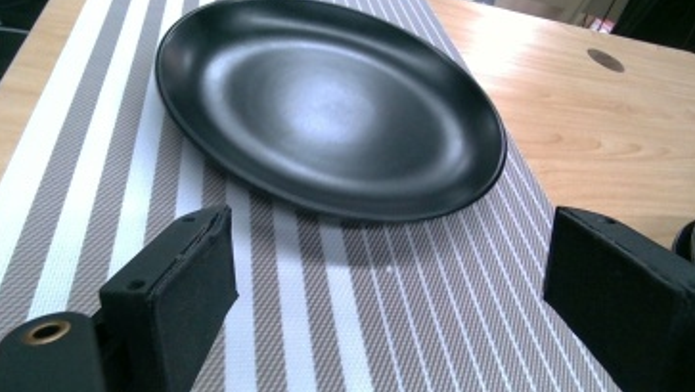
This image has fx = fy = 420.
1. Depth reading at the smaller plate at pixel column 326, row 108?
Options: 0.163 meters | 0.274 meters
0.274 meters
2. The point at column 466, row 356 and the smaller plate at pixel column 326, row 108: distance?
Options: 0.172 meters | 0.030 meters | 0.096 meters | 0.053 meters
0.172 meters
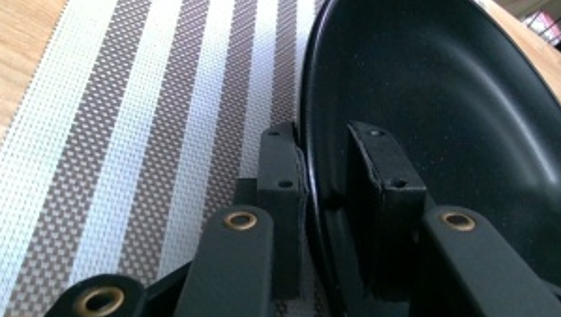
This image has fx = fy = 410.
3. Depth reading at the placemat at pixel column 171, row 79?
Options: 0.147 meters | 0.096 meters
0.147 meters
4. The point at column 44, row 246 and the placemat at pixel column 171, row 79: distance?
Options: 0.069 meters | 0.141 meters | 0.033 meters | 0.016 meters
0.069 meters
